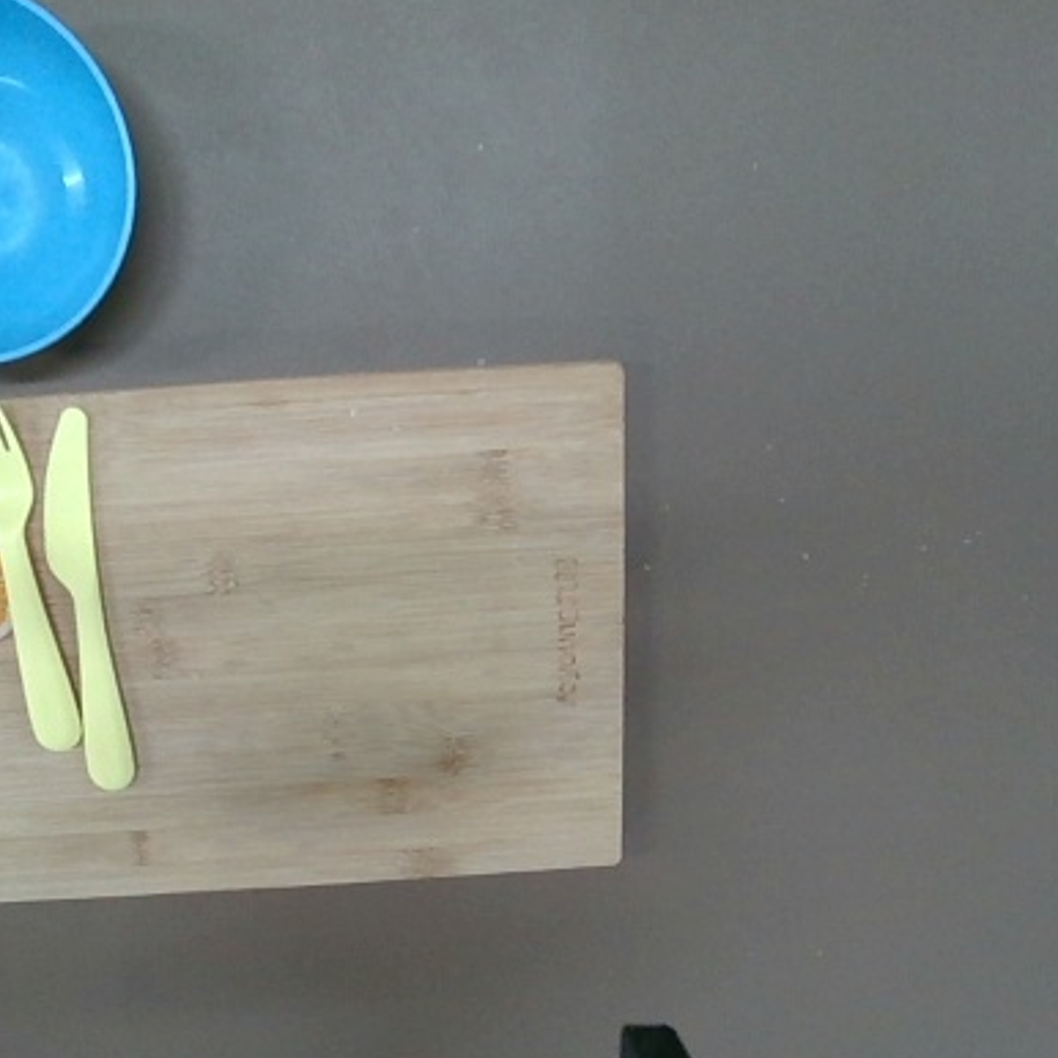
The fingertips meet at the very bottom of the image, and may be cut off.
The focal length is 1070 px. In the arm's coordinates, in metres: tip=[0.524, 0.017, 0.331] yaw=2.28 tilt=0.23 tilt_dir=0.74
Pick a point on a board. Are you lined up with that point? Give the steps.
Board: pixel (313, 620)
Where the gripper would land: (346, 563)
Offset right in the image ≈ -0.015 m
Offset up in the image ≈ -0.025 m
Image right, in the arm's axes = (cos(yaw), sin(yaw)) = (cos(2.28), sin(2.28)) = (-0.651, 0.759)
Image up, in the arm's axes = (-sin(yaw), cos(yaw)) = (-0.759, -0.651)
Move = offset right × image right + offset up × image up = -0.015 × (-0.651, 0.759) + (-0.025) × (-0.759, -0.651) = (0.029, 0.005) m
Target = tip + move = (0.524, 0.017) + (0.029, 0.005) = (0.553, 0.022) m
Length of the move = √(0.029² + 0.005²) = 0.029 m
Lined up (within 0.02 m)? 0.029 ≥ 0.02, so no
